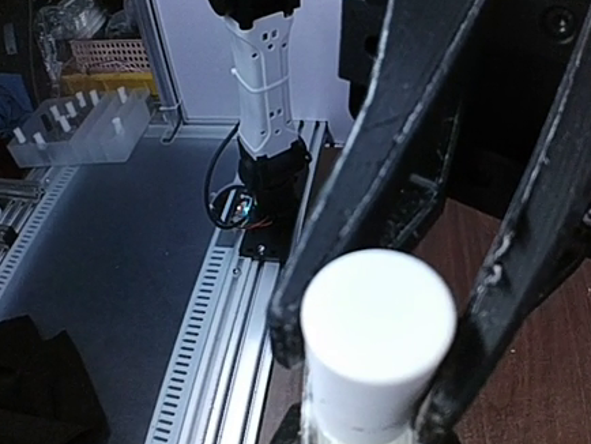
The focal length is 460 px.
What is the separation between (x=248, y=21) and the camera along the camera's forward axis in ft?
1.329

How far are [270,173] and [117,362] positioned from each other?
0.318m

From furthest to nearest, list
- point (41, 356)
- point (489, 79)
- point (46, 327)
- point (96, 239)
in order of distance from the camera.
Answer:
point (96, 239) > point (46, 327) > point (41, 356) > point (489, 79)

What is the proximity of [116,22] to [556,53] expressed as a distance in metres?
0.990

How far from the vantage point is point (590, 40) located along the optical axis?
5.7 centimetres

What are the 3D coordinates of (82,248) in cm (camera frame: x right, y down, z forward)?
(-34.2, 4.7, 69.1)

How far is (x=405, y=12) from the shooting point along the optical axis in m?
0.068

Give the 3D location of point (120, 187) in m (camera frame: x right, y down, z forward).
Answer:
(-0.308, -0.056, 0.773)

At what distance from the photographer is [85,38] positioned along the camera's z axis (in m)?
0.893

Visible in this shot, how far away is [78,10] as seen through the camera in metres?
0.876

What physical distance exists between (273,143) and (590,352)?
1.555ft

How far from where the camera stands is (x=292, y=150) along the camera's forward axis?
0.579 meters

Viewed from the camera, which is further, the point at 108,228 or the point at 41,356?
the point at 108,228

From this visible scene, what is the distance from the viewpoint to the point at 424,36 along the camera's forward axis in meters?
0.065

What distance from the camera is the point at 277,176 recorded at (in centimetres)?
60.1

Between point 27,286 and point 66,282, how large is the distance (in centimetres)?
7.4

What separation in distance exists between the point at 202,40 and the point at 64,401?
59.7 cm

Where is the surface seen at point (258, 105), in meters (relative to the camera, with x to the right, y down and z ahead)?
(-0.043, -0.128, 0.503)

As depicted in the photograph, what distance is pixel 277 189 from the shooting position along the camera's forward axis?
633mm

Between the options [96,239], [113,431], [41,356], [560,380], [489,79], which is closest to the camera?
[489,79]

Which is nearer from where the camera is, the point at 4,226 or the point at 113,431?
the point at 113,431

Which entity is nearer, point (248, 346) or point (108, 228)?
point (248, 346)

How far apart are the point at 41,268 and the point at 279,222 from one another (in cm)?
39.6
